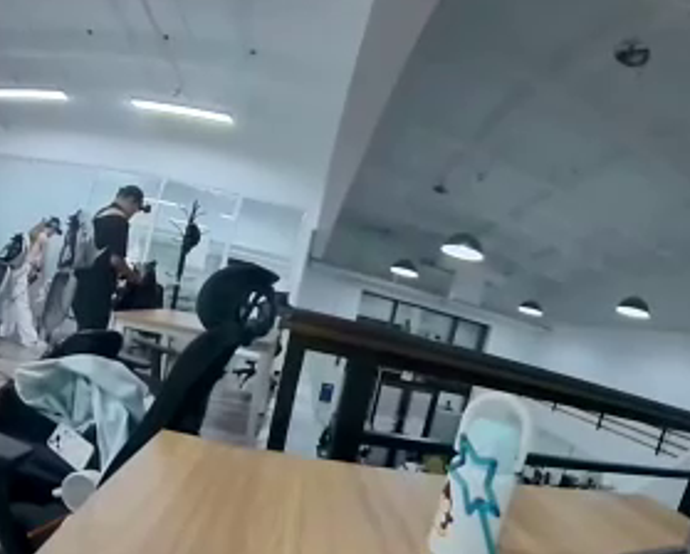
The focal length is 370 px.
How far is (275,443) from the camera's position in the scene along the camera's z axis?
2.423ft

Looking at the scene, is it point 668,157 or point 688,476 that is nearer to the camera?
point 688,476

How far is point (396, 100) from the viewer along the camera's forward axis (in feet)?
13.453

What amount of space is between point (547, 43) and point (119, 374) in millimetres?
3513

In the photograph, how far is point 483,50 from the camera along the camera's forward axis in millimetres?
3029

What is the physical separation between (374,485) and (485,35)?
347.4 cm

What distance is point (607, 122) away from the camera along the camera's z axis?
3145mm

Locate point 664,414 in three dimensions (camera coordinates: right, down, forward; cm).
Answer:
(99.4, 38.1, 84.6)

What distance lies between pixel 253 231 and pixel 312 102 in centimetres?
185.5

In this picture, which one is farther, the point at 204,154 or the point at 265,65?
the point at 204,154

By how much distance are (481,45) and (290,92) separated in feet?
8.042

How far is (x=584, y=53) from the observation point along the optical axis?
8.410ft

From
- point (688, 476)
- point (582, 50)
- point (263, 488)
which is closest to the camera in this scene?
point (263, 488)

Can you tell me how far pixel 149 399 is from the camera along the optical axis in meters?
1.092

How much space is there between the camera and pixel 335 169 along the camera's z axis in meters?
3.073

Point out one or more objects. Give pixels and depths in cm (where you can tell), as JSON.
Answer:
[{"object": "office chair", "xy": [28, 453]}, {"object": "star stick", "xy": [471, 488], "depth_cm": 35.8}, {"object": "white bottle", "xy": [493, 424], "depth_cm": 38.8}]

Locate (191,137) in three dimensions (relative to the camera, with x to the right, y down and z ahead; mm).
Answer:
(-2067, -1923, 5108)

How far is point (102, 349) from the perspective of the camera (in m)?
1.231
